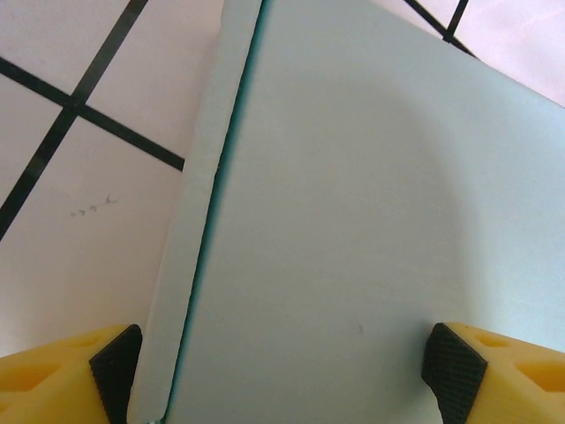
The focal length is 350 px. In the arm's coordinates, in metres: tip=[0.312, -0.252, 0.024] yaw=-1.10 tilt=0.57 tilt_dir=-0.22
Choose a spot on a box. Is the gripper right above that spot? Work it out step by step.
Box: at (354, 221)
Where the gripper would land: (286, 341)
Gap right in the image ≈ 0.014 m
Gap up in the image ≈ 0.032 m
Image right, in the arm's axes = (cos(yaw), sin(yaw)) = (cos(-1.10), sin(-1.10)) = (0.454, -0.891)
Image up, in the arm's axes = (-sin(yaw), cos(yaw)) = (0.891, 0.454)
Move = gap right × image right + gap up × image up = 0.014 × (0.454, -0.891) + 0.032 × (0.891, 0.454) = (0.035, 0.002) m
Target = tip + move = (0.312, -0.252) + (0.035, 0.002) = (0.347, -0.250) m
Length of the move = √(0.035² + 0.002²) = 0.035 m
Lined up (within 0.02 m)? 0.035 ≥ 0.02, so no
